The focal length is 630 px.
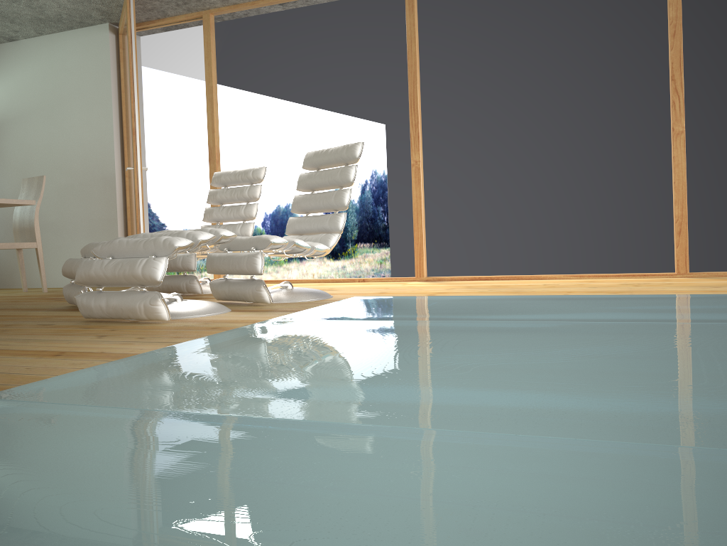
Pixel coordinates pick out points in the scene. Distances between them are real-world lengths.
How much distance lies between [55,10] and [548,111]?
4.28 metres

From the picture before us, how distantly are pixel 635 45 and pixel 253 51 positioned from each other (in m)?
3.08

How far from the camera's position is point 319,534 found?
72 cm

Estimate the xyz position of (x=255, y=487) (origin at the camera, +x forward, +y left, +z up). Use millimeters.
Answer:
(873, 150, -323)

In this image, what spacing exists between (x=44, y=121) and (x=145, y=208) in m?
1.27

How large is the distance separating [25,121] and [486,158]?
4547mm

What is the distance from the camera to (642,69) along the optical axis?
14.5 ft

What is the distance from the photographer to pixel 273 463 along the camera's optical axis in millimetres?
967

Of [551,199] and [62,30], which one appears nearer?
[551,199]

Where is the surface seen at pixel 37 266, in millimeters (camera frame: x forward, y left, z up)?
(6228, 3228, -127)

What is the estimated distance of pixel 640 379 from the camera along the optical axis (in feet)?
4.65

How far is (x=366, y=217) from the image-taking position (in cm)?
518

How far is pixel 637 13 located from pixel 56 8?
15.4 ft

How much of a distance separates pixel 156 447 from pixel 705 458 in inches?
34.0

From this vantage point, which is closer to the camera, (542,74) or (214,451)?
(214,451)

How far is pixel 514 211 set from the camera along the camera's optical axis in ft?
15.6

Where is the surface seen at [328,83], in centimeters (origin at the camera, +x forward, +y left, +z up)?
(526, 29, 142)

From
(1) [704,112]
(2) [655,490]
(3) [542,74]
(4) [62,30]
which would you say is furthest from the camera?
(4) [62,30]

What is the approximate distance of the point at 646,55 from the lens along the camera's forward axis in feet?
14.5

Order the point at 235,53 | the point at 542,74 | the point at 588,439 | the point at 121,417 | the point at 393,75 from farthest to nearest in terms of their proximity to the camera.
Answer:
1. the point at 235,53
2. the point at 393,75
3. the point at 542,74
4. the point at 121,417
5. the point at 588,439

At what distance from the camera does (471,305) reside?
123 inches

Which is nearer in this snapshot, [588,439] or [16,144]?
[588,439]

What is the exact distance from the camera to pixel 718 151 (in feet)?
14.1
